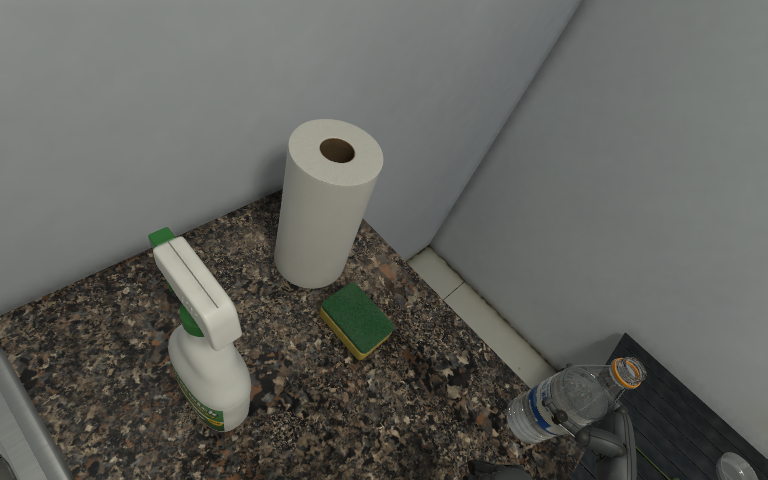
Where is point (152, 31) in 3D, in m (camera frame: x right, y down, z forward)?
(-0.215, -0.193, 0.386)

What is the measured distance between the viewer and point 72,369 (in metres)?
0.483

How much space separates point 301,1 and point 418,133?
523mm

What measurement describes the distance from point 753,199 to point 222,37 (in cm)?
124.2

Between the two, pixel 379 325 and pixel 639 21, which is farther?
pixel 639 21

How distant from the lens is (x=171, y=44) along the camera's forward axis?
407 millimetres

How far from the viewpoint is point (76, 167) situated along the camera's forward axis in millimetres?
430

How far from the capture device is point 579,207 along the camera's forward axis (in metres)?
1.358

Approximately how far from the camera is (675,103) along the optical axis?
1055mm

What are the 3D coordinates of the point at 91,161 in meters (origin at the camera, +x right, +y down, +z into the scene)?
(-0.307, -0.082, 0.437)

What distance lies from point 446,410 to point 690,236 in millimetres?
1004

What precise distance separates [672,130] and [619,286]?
53.3 cm

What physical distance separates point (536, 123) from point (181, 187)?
112.6 centimetres

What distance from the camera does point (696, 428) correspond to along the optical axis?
49.79 inches

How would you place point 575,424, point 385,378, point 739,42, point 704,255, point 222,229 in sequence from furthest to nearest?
point 704,255 → point 739,42 → point 222,229 → point 385,378 → point 575,424

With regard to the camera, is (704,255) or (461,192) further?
(461,192)

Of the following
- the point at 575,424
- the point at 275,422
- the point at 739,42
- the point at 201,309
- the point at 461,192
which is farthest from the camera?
the point at 461,192

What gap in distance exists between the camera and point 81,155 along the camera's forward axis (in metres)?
0.424

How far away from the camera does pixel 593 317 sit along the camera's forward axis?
151.0cm

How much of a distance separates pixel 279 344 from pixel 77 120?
342 millimetres

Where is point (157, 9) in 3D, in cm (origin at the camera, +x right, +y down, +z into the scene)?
(-20.4, -20.8, 37.5)

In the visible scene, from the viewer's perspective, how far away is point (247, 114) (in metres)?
0.546

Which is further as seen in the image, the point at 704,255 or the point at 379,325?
the point at 704,255
